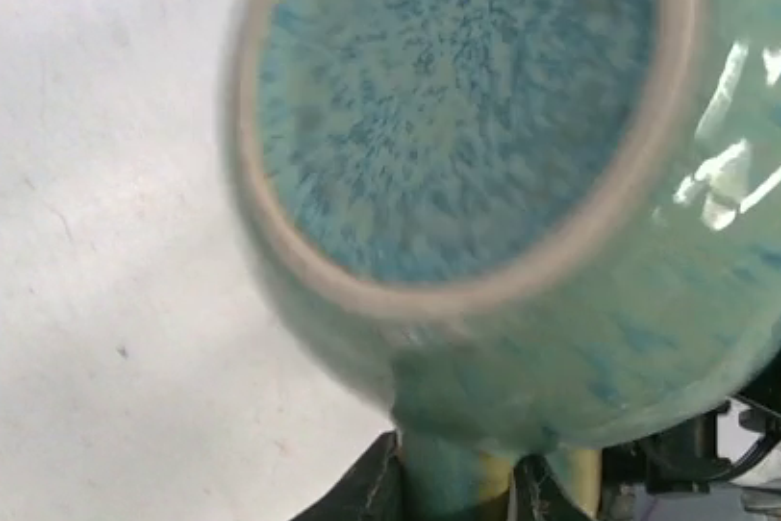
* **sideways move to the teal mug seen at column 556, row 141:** Right: 0.6 inches.
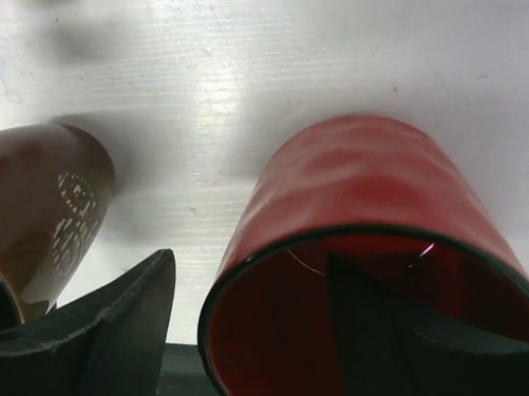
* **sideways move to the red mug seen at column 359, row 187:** Right: 1.1 inches.
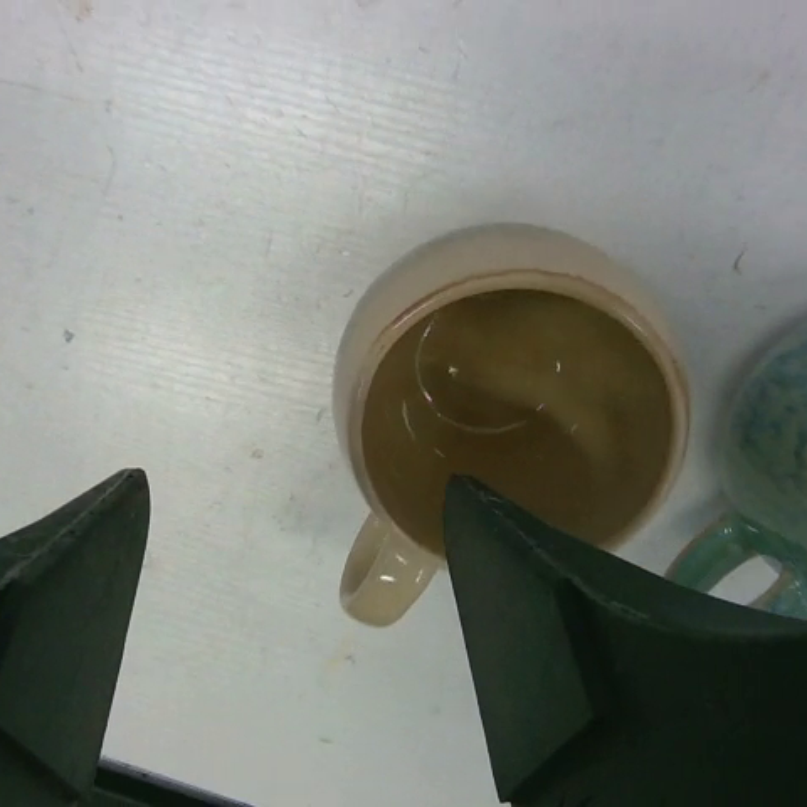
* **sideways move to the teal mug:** Right: 5.5 inches.
